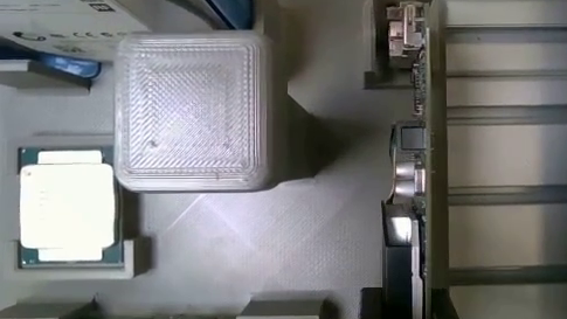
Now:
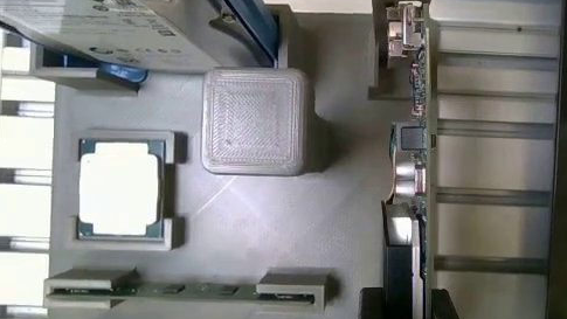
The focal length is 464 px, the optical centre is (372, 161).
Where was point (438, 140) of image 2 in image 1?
[446, 132]
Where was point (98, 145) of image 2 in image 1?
[42, 154]
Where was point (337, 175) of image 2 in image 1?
[331, 181]
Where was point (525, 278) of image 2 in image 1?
[551, 289]
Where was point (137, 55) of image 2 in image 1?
[78, 42]
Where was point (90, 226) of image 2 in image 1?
[35, 252]
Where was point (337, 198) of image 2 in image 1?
[327, 205]
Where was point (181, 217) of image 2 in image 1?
[147, 237]
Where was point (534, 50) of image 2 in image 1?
[544, 19]
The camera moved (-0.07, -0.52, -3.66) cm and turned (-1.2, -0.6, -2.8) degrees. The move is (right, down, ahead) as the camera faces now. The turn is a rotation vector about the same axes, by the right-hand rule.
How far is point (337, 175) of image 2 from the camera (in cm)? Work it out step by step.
Match in image 1: (331, 181)
Lens distortion: small
Without the rotation = (331, 181) rotated by (1.2, 0.6, 2.8) degrees = (335, 169)
Parallax in y = 169 - 175 = -6 px, too small to triangulate
Depth: about 25.5 cm
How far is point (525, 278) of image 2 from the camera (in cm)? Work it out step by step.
Match in image 1: (551, 289)
Lens distortion: small
Without the rotation = (551, 289) rotated by (1.2, 0.6, 2.8) degrees = (549, 288)
Parallax in x = 549 - 525 = 24 px
Pixels from centre = 549 - 372 = 177 px
Depth = (focal length * move right - pixels from centre * move ahead) / parallax = (464 * (-0.07) - 177 * (-3.66)) / 24 = (-32.48 - (-647.82)) / 24 = 615.34 / 24 = 25.6 cm
